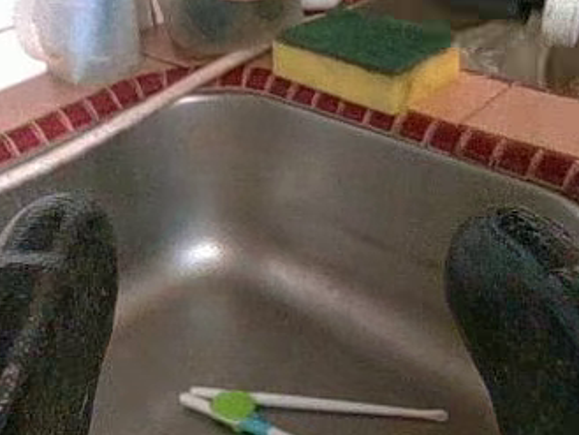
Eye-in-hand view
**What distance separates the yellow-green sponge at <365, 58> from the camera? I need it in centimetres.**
41.8 cm or so.

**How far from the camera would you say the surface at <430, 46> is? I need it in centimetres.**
It's about 43.1 cm away.

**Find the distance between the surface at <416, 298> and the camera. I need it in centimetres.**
I'd estimate 45.7 cm.

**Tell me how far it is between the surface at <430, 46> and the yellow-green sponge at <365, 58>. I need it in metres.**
0.043 m or so.

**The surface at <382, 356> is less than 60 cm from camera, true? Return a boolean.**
True

